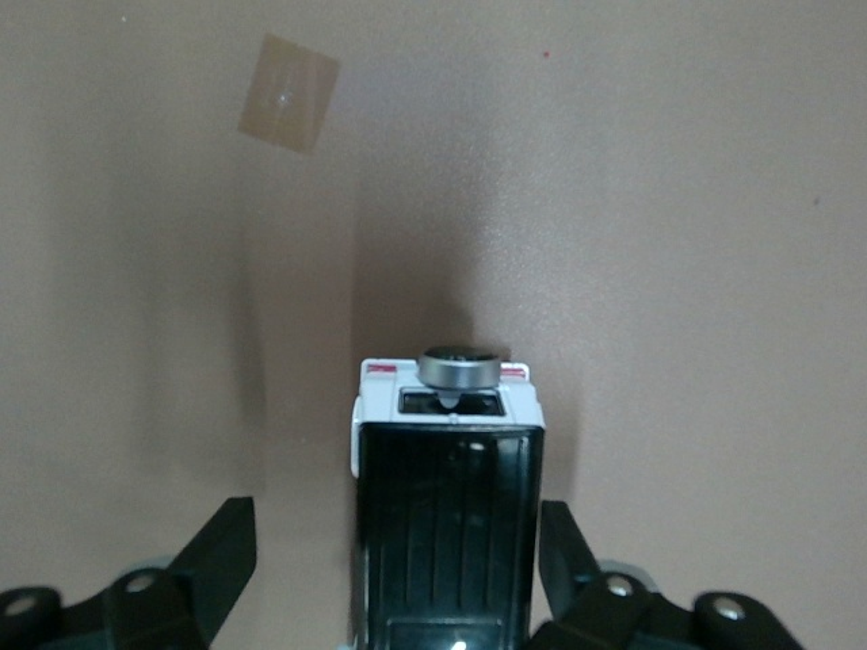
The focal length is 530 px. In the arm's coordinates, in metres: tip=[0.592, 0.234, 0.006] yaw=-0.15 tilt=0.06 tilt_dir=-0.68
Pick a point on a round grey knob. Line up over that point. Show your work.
Round grey knob: at (447, 366)
Where the gripper would land: (402, 517)
Gap right in the picture ≈ 0.012 m
Gap up in the picture ≈ 0.055 m
Picture right, in the arm's axes = (cos(yaw), sin(yaw)) = (cos(-0.15), sin(-0.15)) = (0.989, -0.149)
Picture up, in the arm's axes = (-sin(yaw), cos(yaw)) = (0.149, 0.989)
Move = gap right × picture right + gap up × picture up = 0.012 × (0.989, -0.149) + 0.055 × (0.149, 0.989) = (0.020, 0.053) m
Target = tip + move = (0.592, 0.234) + (0.020, 0.053) = (0.612, 0.287) m
Distance to move = √(0.020² + 0.053²) = 0.057 m
Lined up to begin with (within 0.02 m)? 0.057 ≥ 0.02, so no
